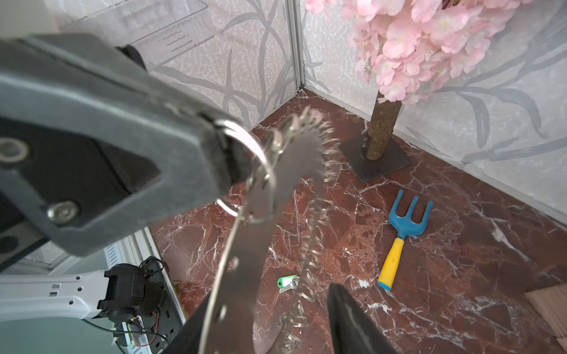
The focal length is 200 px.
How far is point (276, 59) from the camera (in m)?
0.703
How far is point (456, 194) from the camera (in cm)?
47.0
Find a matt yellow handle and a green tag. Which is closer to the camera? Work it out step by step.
Matt yellow handle: at (387, 277), depth ≈ 39.5 cm
Green tag: at (284, 280), depth ≈ 44.5 cm
Compare the depths: 39.5 < 44.5
Answer: matt yellow handle
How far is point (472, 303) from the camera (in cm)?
36.8
